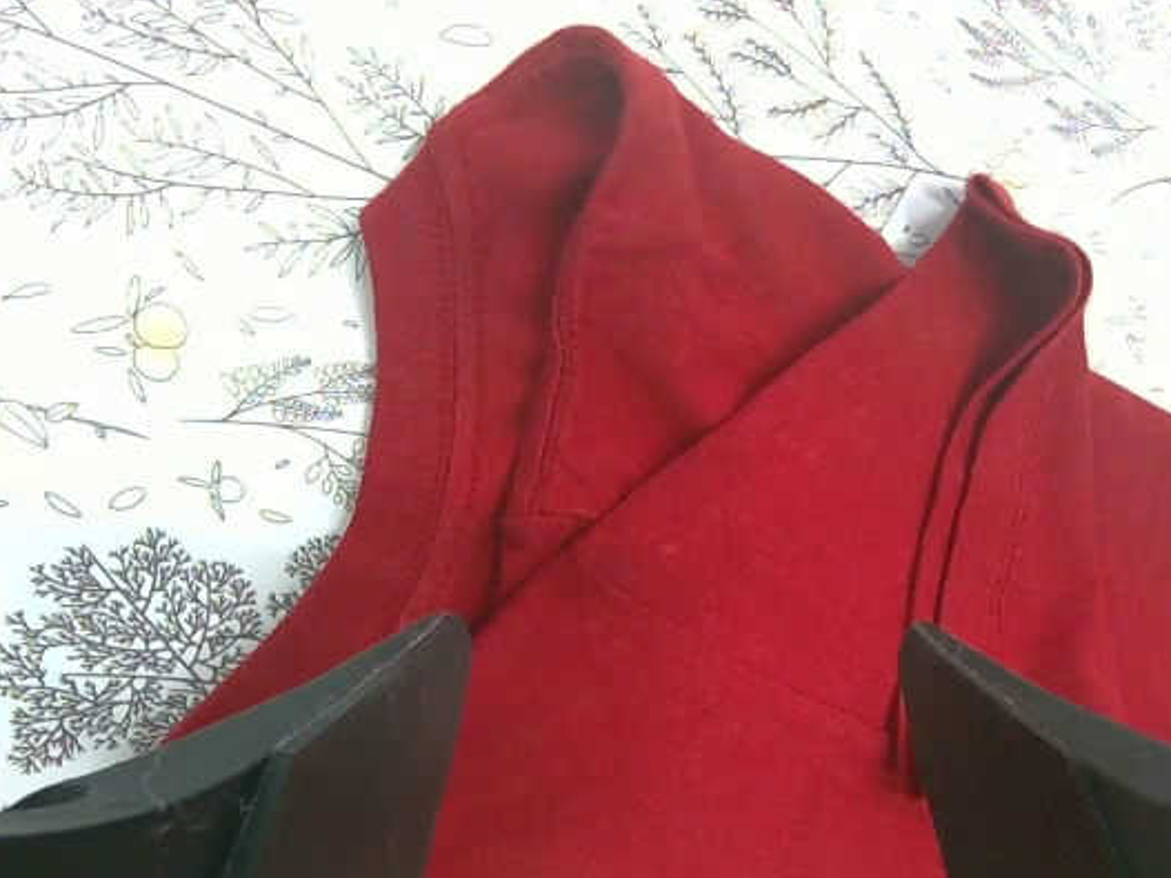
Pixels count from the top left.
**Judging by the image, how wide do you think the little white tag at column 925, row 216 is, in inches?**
0.6 inches.

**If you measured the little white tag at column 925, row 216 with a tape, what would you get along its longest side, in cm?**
2.6 centimeters.

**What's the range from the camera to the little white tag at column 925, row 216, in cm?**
23.5 centimeters.

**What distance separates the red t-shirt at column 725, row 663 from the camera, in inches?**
8.7 inches.

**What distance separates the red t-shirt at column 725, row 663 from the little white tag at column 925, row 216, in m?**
0.131 meters.

